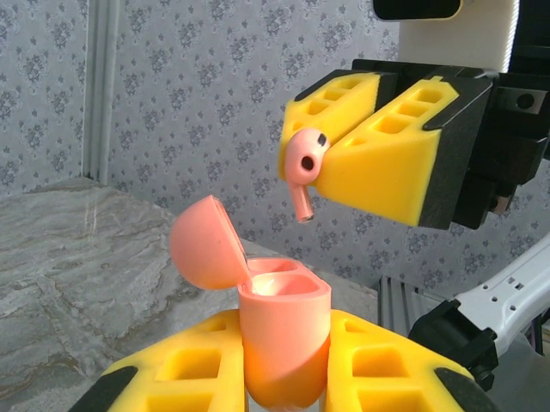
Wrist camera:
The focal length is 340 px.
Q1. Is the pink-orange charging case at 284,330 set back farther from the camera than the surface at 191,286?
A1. No.

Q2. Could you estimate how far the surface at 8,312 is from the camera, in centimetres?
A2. 40.6 centimetres from the camera.

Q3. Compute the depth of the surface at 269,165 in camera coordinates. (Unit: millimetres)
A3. Around 724 millimetres.

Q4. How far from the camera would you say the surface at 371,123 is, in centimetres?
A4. About 11.6 centimetres.

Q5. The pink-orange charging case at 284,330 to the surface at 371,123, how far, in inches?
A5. I'd say 3.1 inches.

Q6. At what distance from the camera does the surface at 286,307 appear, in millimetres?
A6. Somewhere near 68 millimetres.

